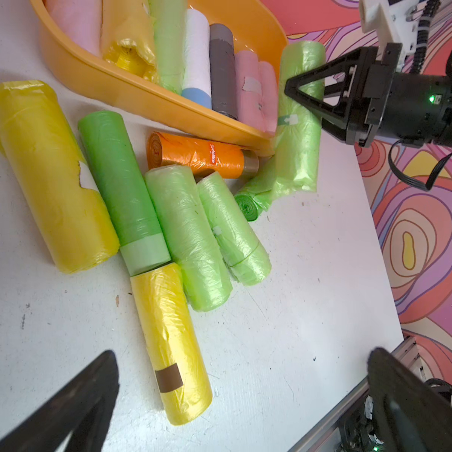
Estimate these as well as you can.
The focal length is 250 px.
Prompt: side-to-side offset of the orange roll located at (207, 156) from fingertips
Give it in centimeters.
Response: left by 3.9 centimeters

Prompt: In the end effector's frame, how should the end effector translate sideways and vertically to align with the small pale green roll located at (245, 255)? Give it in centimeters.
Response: right by 0.6 centimeters and down by 8.0 centimeters

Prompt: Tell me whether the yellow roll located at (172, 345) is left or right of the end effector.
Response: left

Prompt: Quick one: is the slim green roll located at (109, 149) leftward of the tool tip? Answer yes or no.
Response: yes

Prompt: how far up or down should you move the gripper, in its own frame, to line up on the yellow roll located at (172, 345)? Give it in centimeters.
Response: down by 10.6 centimeters

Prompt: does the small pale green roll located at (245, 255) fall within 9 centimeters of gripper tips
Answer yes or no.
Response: no

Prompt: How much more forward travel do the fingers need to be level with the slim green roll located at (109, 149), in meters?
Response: around 0.174 meters

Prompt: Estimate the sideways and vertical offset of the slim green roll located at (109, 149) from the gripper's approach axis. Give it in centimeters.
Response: left by 12.1 centimeters and up by 3.9 centimeters

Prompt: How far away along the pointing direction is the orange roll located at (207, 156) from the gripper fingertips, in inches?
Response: around 9.6 inches

